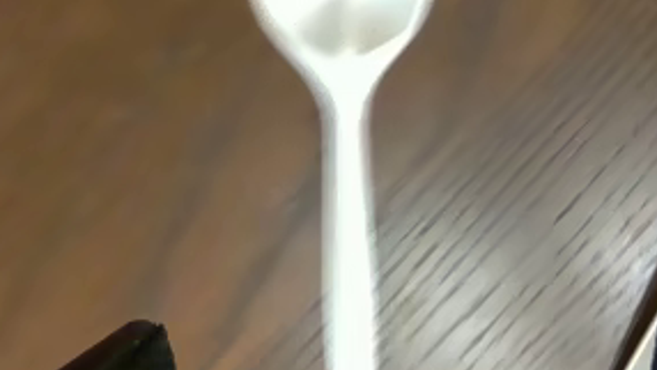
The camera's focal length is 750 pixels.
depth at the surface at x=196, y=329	8 in
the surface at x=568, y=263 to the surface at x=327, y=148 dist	3 in
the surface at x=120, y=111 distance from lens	7 in
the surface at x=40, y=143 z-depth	7 in
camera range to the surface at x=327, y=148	7 in
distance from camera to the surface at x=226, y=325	8 in
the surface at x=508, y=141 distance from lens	7 in
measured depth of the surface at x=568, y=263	7 in
